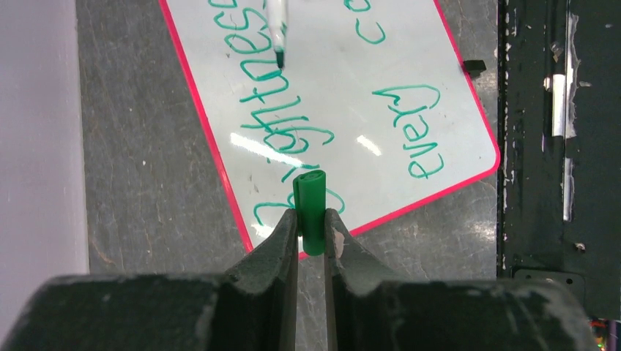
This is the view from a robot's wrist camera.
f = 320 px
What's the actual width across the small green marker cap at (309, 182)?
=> 1.2 cm
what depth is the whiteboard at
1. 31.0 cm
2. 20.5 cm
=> 1.
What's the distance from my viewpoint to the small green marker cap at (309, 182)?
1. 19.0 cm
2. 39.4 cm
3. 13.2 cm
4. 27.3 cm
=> 3.
